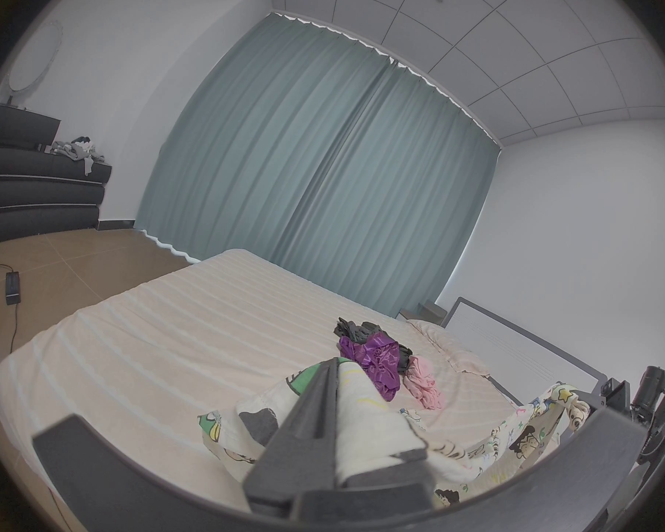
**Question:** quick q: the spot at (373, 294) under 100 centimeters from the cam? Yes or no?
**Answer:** No.

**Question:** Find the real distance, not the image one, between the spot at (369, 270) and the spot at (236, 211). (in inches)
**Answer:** My estimate is 52.1 inches.

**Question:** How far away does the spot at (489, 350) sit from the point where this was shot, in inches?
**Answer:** Somewhere near 44.7 inches.

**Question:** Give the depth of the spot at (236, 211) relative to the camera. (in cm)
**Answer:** About 155.3 centimeters.

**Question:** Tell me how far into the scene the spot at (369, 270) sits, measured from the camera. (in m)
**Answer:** Around 1.793 meters.

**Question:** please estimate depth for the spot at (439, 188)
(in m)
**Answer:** 1.710 meters or so.

